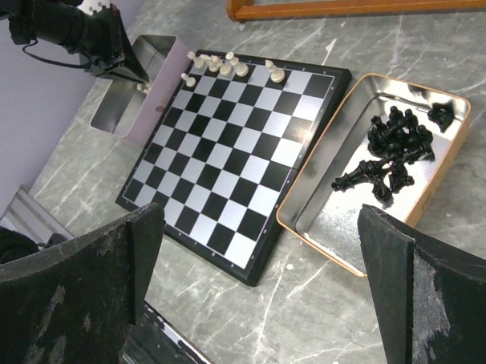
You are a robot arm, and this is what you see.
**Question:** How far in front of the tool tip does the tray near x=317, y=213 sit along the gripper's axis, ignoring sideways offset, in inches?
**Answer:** about 5.3 in

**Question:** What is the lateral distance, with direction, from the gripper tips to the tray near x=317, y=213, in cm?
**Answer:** 5.6 cm right

